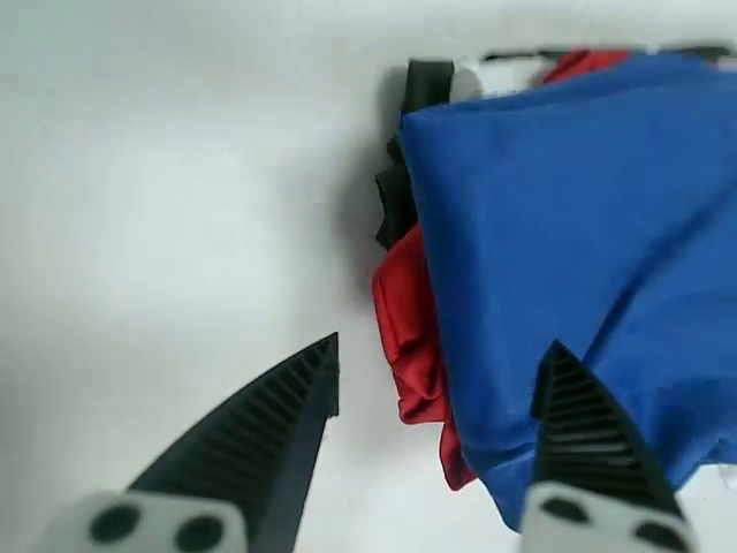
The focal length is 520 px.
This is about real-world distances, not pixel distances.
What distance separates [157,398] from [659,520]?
21.3 centimetres

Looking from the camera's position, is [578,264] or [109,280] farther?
[109,280]

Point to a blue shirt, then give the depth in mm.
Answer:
(576,219), 152 mm

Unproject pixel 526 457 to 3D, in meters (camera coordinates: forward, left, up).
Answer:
(0.162, -0.045, -0.056)

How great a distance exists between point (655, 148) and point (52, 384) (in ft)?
0.82

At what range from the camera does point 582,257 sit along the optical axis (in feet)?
0.51

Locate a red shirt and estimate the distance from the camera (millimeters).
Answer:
(409, 323), 178 millimeters

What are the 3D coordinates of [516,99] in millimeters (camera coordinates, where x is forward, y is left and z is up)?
(155, -40, 53)

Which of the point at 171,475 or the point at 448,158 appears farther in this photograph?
the point at 448,158

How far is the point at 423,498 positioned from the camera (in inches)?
10.02

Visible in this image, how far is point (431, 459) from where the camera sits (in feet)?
0.82

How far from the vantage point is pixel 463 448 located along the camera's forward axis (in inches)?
6.78

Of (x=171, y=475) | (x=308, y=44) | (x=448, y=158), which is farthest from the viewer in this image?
(x=308, y=44)

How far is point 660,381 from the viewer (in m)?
0.17

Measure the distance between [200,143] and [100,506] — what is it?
0.17m

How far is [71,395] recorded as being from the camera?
230mm

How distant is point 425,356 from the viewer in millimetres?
175

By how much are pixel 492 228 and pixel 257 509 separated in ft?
0.32

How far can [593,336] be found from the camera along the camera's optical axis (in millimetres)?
160
